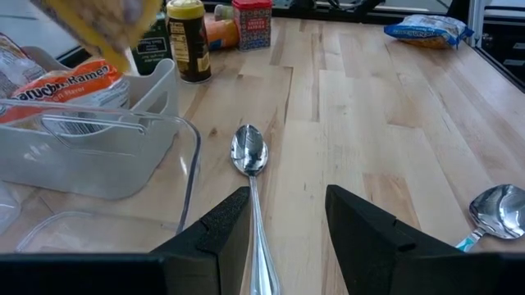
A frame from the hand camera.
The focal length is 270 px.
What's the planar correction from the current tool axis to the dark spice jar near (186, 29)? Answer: Left by 0.117 m, up by 0.087 m.
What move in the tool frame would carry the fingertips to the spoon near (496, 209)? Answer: Right by 0.189 m, down by 0.070 m, forward by 0.100 m.
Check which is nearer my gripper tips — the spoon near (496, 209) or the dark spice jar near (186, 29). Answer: The spoon.
